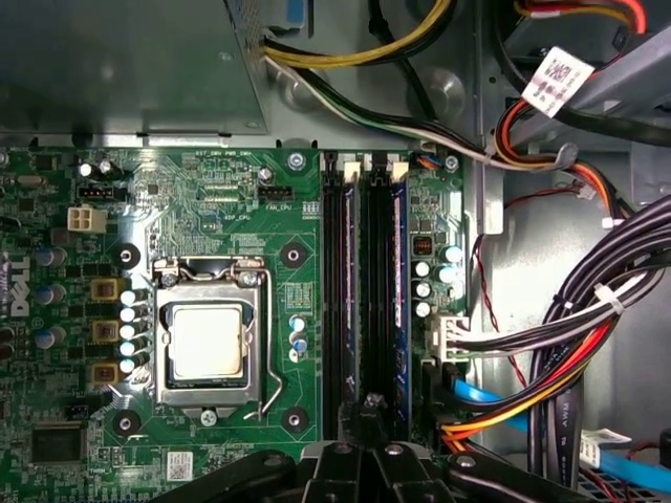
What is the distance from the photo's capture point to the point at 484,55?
0.669ft

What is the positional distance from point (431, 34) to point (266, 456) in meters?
0.151

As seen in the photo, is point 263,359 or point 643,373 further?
point 643,373

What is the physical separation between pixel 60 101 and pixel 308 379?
15.3 centimetres

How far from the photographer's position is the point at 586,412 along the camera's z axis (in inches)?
8.57

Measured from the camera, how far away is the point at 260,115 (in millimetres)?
175

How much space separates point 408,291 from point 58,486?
0.577 ft

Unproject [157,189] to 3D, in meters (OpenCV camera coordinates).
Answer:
(-0.080, -0.031, 0.188)

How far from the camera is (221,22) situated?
10.7 cm

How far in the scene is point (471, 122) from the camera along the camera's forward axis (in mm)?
207

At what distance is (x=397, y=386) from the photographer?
6.89 inches

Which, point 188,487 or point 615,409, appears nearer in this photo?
point 188,487

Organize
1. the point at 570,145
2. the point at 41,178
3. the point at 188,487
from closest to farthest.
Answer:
the point at 188,487, the point at 570,145, the point at 41,178

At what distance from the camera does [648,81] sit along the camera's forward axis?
111 millimetres

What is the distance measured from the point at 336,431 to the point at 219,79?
0.497ft

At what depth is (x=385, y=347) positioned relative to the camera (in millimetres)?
185

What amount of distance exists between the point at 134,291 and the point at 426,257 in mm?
130

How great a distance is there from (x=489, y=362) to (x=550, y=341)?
6.6cm

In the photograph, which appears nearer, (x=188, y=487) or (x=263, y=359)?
(x=188, y=487)

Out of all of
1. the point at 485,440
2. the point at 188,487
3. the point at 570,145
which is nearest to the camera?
the point at 188,487

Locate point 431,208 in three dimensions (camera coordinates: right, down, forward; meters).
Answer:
(0.046, -0.023, 0.195)

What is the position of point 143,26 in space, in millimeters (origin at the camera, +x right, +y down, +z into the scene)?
(-51, -61, 109)

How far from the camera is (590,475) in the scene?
0.156 m
